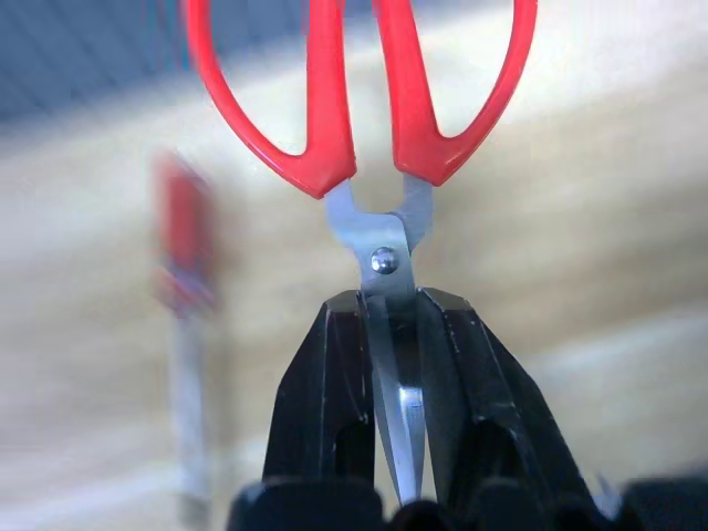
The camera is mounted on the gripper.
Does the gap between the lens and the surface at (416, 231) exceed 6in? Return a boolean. false
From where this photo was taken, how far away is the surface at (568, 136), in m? 0.238
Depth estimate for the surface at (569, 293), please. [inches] 8.0
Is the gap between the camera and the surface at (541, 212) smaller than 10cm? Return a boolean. false
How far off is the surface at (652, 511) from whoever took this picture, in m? 0.051
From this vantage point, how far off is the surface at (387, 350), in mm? 102
